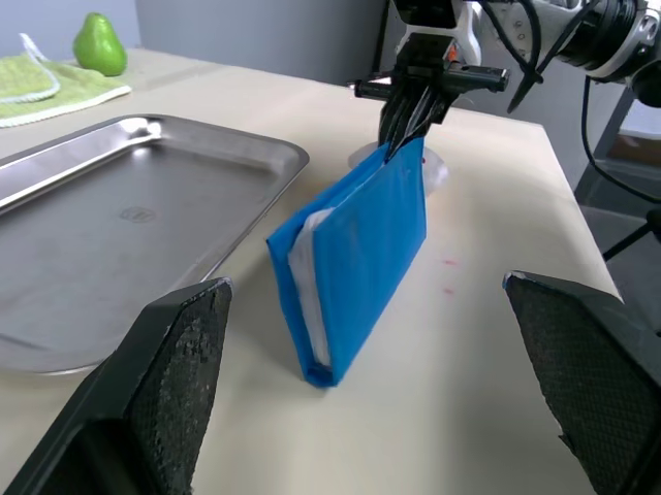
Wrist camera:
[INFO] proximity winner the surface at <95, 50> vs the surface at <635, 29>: the surface at <635, 29>
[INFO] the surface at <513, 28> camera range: 0.310 meters
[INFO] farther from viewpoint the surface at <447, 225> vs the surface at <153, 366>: the surface at <447, 225>
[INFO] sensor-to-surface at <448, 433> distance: 0.186 meters
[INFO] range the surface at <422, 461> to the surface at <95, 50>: 0.709 meters
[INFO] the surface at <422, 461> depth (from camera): 0.175 meters
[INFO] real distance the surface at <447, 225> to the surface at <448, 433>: 0.198 meters
